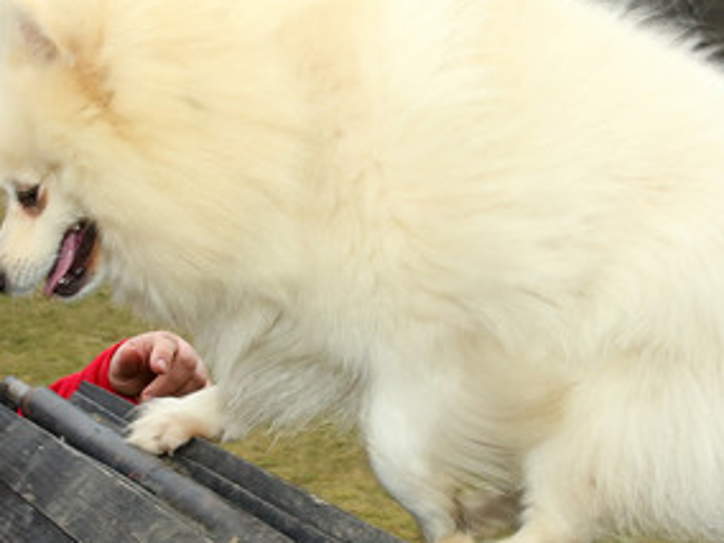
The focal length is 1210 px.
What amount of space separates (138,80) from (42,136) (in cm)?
29

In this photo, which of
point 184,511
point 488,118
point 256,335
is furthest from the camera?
point 256,335

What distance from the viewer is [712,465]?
2.39m

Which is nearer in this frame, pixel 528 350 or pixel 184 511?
pixel 184 511

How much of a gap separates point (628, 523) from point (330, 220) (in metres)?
0.85

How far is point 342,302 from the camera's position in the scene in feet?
7.98

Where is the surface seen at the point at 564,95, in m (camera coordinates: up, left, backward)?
(0.33, -0.37, -2.38)

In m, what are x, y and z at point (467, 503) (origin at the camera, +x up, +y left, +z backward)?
(-0.54, -0.24, -2.83)

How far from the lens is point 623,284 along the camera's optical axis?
2.32 m

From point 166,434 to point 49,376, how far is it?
20.8 ft

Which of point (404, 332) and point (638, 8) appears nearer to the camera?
point (404, 332)

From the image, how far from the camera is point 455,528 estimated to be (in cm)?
274

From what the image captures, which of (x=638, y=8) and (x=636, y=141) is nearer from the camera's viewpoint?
(x=636, y=141)

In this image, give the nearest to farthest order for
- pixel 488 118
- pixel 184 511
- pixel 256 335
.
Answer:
pixel 184 511 < pixel 488 118 < pixel 256 335

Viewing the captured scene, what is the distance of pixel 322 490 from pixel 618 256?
427cm

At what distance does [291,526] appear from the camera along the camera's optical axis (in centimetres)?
178

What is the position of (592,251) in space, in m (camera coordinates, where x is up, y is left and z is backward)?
(0.04, -0.42, -2.33)

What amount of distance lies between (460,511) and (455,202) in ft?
2.74

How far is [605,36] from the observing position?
251cm

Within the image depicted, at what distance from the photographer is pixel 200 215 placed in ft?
8.36

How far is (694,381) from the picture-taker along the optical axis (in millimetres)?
2361

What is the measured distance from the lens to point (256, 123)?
8.07 ft

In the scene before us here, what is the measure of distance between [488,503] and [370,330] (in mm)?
651
